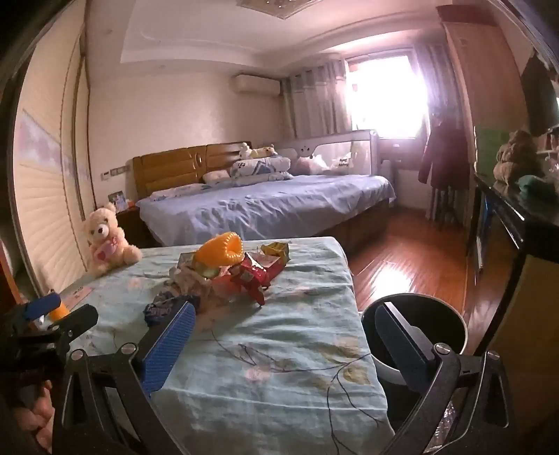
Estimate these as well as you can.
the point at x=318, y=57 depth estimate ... 2.22 m.
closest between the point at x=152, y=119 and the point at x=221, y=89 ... The point at x=152, y=119.
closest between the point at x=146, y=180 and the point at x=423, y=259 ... The point at x=423, y=259.
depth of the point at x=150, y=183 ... 2.19 m.
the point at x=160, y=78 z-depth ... 2.00 m.
